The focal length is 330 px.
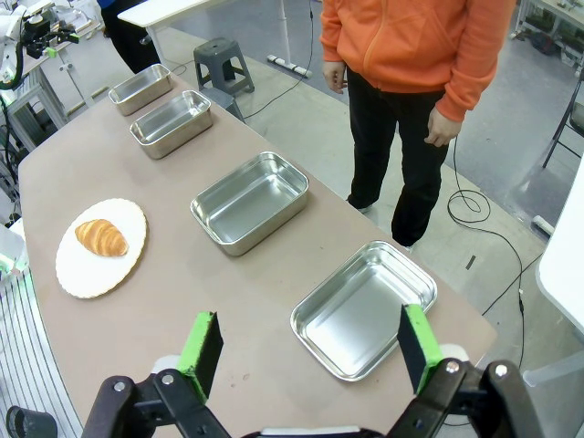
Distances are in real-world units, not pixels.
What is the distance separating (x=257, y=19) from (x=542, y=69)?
2.929 meters

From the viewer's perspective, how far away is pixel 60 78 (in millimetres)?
2984

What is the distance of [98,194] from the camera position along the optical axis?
2.161 feet

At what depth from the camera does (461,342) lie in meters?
0.411

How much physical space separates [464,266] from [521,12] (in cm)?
253.4

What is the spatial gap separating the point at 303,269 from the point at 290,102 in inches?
73.49

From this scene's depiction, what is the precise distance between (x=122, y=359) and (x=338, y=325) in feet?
1.131

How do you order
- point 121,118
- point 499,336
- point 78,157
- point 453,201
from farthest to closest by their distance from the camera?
point 453,201
point 499,336
point 121,118
point 78,157

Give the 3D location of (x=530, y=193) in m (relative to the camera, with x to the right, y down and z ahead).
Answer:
(1.346, -0.181, 1.515)

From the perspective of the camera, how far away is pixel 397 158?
5.774 feet

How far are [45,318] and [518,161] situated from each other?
225.6 cm

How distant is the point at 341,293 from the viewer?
47.2 cm

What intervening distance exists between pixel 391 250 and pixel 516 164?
172.8cm

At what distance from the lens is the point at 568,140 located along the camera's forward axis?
1.713 m

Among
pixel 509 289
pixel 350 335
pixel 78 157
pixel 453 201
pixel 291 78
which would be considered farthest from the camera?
pixel 291 78

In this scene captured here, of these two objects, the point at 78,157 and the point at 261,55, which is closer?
the point at 78,157

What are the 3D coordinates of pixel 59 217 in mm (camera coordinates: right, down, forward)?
(-546, -19, 638)

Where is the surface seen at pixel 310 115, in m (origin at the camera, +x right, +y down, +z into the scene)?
(0.117, -0.709, 2.032)

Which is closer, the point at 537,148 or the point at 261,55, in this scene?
the point at 537,148

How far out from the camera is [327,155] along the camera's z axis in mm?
1827

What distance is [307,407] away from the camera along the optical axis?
0.392 metres

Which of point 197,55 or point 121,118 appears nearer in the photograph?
point 121,118

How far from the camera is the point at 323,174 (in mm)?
1749
